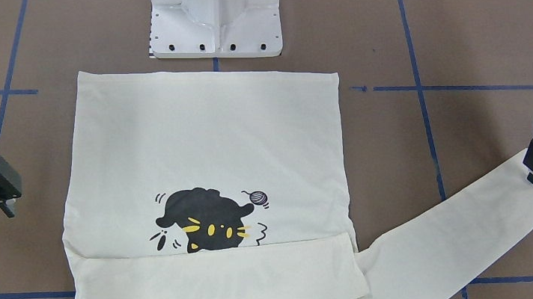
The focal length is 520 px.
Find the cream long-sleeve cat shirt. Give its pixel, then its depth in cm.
(217, 265), 84.1 cm
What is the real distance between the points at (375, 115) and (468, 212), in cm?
25.2
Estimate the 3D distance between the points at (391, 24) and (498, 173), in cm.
39.2
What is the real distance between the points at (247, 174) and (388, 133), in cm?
28.2
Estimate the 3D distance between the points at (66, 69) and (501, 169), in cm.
85.1
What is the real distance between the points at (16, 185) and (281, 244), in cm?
42.3
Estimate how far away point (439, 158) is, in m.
0.961
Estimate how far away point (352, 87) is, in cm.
101.3
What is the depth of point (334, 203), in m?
0.904
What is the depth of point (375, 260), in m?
0.860
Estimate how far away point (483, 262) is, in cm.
87.3
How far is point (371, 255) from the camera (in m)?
0.853
